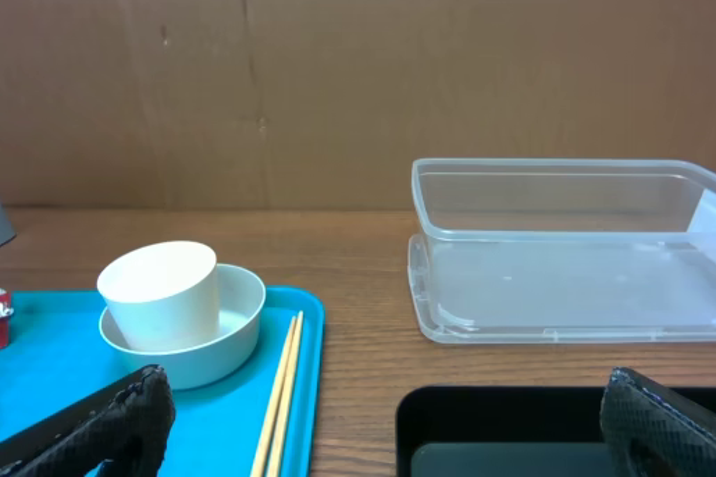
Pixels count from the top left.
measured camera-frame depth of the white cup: 0.306 meters
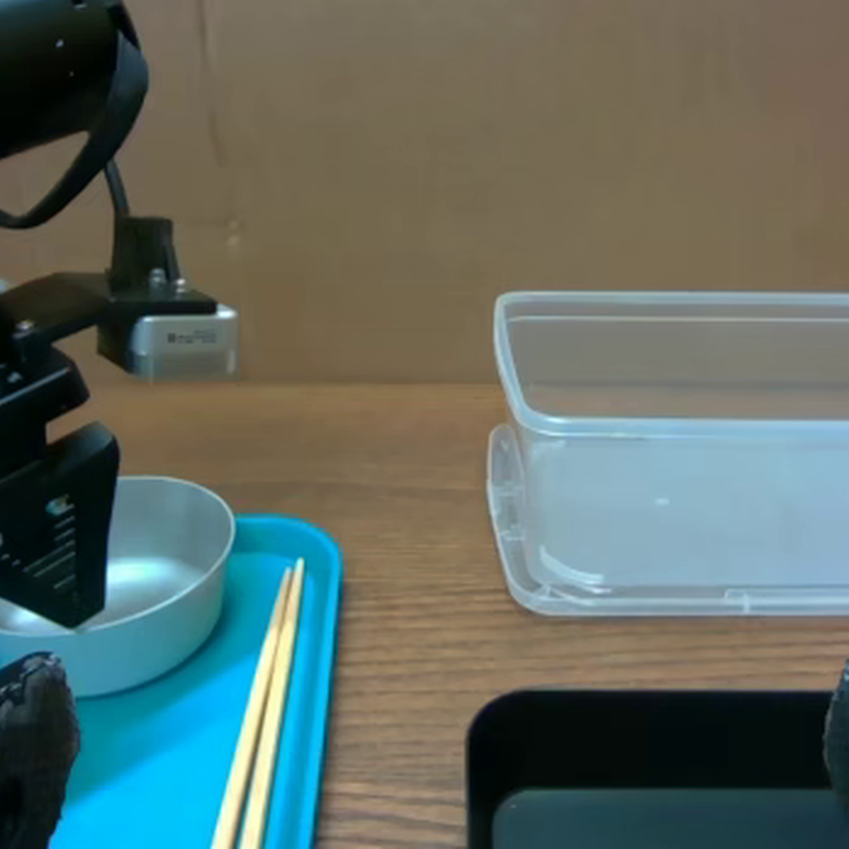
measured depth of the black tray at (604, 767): 0.287 meters
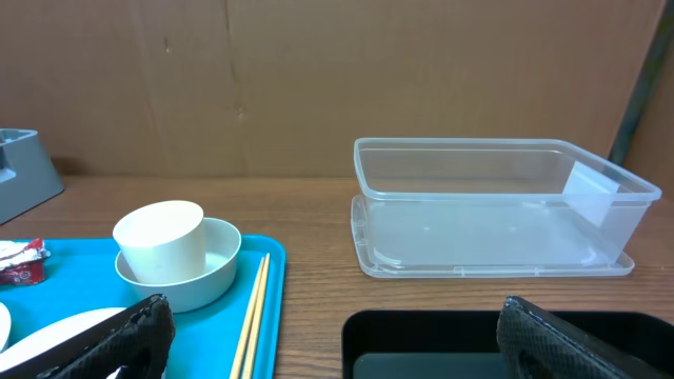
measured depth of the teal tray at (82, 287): 0.364 meters
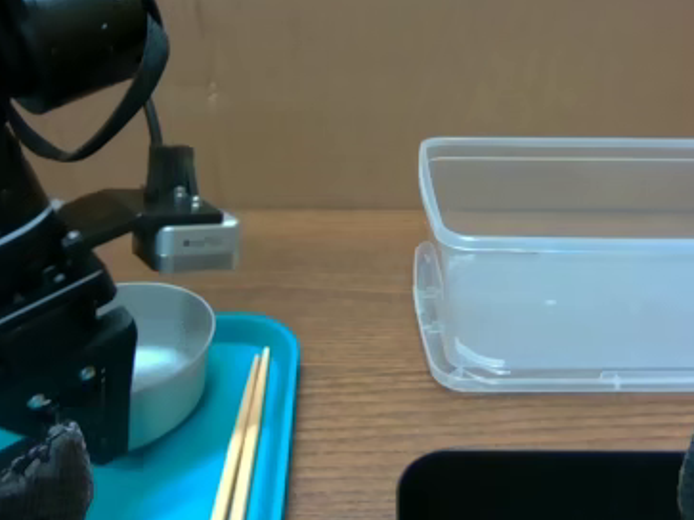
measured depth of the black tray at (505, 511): 0.287 meters
